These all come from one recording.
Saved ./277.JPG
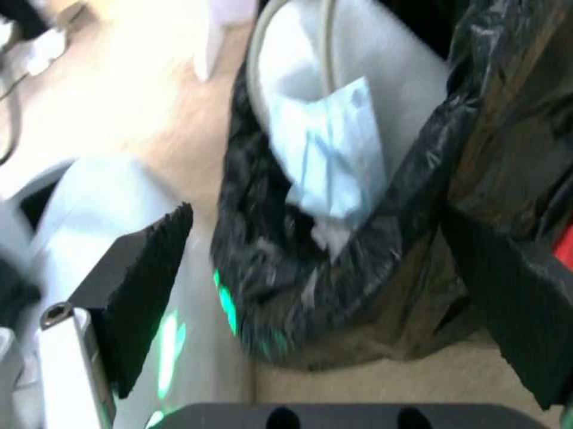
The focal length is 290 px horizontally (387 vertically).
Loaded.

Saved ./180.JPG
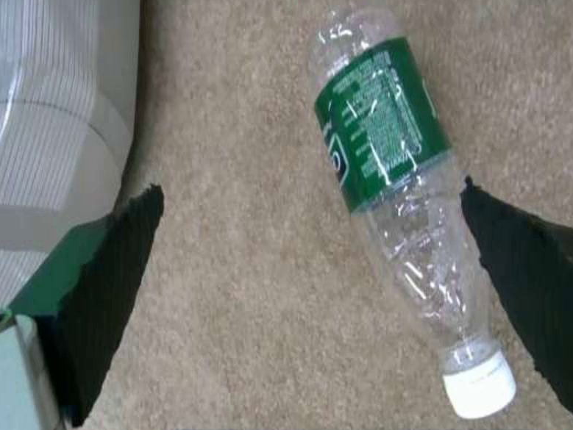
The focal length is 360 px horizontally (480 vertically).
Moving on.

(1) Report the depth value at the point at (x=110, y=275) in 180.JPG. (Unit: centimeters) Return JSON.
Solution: {"answer_cm": 9.1}
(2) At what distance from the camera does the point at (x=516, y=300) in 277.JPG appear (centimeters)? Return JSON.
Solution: {"answer_cm": 8.0}
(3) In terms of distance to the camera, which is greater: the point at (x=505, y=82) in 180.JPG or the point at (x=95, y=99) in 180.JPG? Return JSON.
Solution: {"answer": "point at (x=95, y=99) in 180.JPG"}
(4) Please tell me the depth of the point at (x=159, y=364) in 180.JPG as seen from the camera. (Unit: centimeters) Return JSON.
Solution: {"answer_cm": 33.4}
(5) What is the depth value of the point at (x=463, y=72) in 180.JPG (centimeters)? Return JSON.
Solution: {"answer_cm": 22.0}
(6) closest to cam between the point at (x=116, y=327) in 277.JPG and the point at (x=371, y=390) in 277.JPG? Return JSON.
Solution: {"answer": "point at (x=116, y=327) in 277.JPG"}
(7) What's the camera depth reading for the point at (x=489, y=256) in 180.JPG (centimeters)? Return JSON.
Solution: {"answer_cm": 10.6}
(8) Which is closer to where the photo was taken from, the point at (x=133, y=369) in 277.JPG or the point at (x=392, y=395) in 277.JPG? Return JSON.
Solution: {"answer": "point at (x=133, y=369) in 277.JPG"}
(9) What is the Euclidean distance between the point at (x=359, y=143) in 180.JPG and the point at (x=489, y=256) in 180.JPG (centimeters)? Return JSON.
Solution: {"answer_cm": 9.6}
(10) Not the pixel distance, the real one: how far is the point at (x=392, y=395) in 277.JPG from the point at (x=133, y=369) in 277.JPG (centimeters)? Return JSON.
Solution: {"answer_cm": 36.2}
